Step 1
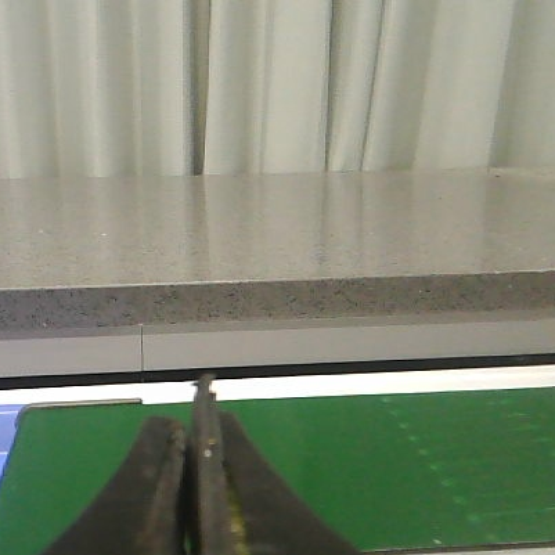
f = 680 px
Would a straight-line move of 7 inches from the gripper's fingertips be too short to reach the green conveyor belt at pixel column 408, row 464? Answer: yes
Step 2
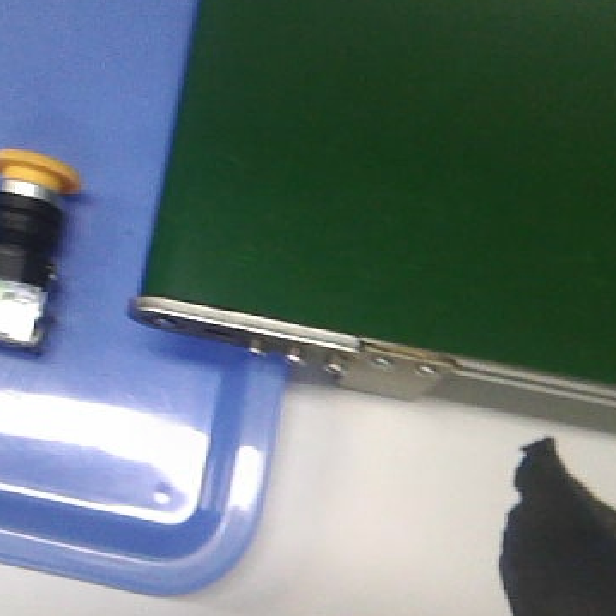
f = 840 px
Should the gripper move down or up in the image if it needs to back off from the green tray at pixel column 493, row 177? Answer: down
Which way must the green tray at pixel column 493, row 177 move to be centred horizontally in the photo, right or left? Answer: left
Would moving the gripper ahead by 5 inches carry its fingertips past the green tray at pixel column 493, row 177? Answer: no
